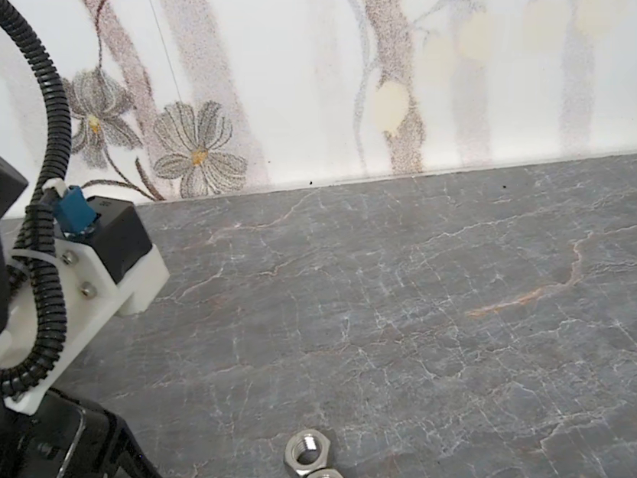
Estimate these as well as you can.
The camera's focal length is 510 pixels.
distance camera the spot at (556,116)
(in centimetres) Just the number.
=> 48.3
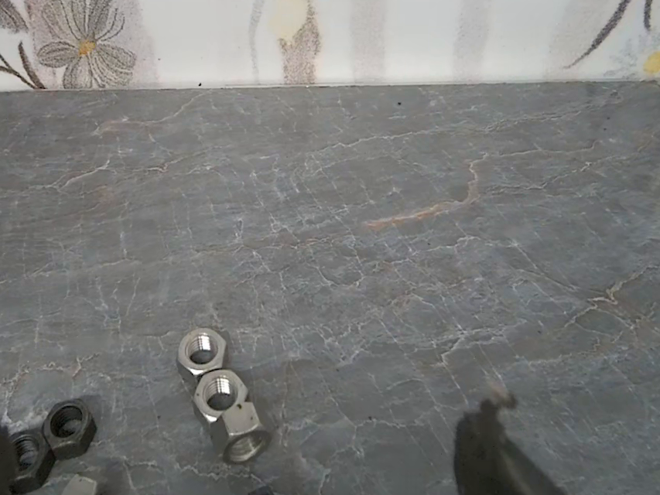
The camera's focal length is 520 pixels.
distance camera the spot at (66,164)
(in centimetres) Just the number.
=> 39.2
